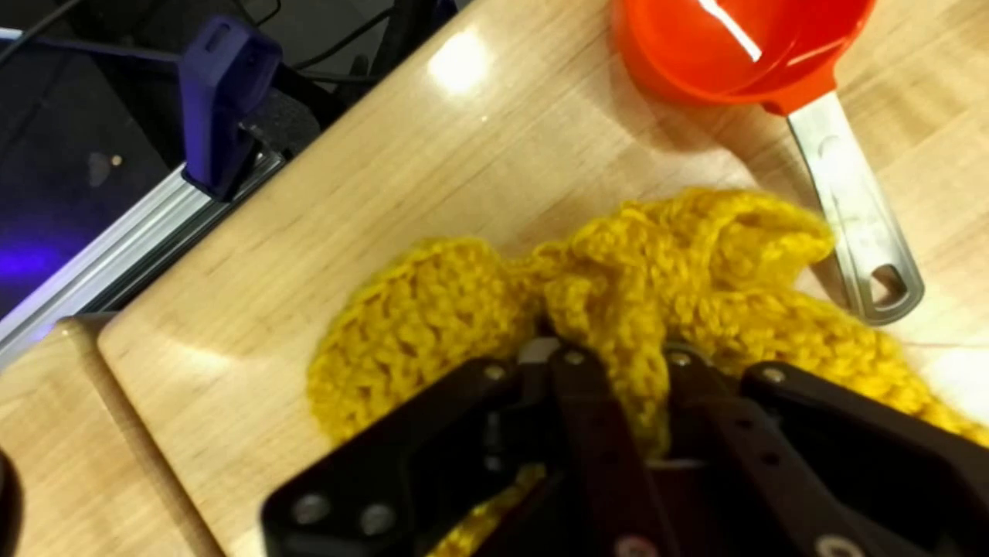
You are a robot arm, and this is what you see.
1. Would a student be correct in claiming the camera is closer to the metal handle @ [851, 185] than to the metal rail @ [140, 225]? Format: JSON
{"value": "yes"}
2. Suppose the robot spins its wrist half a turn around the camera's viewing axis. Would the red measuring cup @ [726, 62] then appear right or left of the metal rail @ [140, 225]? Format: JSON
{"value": "left"}
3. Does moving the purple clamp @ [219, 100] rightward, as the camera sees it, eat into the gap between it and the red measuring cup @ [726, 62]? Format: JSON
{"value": "yes"}
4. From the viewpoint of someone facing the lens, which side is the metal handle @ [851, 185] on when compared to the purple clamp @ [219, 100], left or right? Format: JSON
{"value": "left"}
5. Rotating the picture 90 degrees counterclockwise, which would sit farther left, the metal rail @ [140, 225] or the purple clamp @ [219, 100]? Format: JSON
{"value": "the purple clamp"}
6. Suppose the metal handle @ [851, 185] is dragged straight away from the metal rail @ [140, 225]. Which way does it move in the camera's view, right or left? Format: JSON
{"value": "right"}
